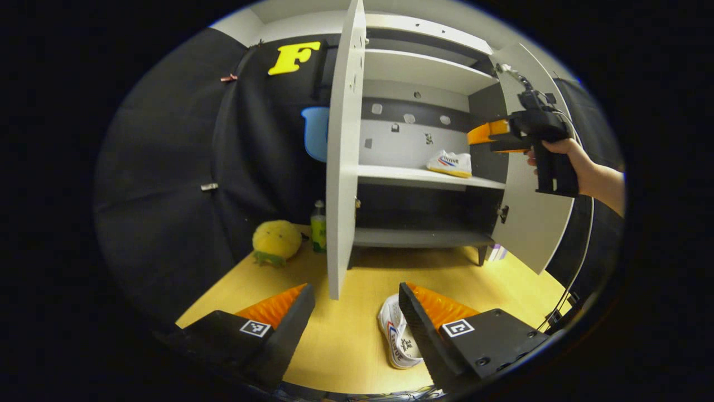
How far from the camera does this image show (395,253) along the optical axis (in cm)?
60.8

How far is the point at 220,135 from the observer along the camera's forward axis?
2.188 feet

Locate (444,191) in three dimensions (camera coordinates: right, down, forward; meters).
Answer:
(0.369, -0.053, 0.681)

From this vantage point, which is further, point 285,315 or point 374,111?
point 374,111

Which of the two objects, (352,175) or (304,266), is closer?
(352,175)

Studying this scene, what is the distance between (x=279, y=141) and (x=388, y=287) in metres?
0.800

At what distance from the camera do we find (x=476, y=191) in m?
0.569

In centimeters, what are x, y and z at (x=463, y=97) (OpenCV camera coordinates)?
(47.2, -52.5, 54.6)

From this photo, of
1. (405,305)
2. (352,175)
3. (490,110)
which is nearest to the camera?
(405,305)

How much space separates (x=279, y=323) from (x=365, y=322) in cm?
32.6

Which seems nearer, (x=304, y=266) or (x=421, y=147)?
(x=304, y=266)

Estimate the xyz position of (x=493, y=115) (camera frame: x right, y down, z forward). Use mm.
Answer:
(475, -343, 399)

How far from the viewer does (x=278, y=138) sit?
732mm

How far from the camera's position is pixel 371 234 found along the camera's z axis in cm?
51.0

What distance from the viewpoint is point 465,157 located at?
419 millimetres

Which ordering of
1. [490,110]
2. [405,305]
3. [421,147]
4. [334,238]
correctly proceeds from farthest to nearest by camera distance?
1. [421,147]
2. [490,110]
3. [334,238]
4. [405,305]

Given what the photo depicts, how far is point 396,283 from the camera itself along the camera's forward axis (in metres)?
0.452

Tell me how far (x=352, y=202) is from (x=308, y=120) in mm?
597

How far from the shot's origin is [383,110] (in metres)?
0.603

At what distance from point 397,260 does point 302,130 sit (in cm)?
73.3

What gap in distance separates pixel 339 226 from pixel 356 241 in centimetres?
26.9

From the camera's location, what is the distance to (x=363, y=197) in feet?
2.266

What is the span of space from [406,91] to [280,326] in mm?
812
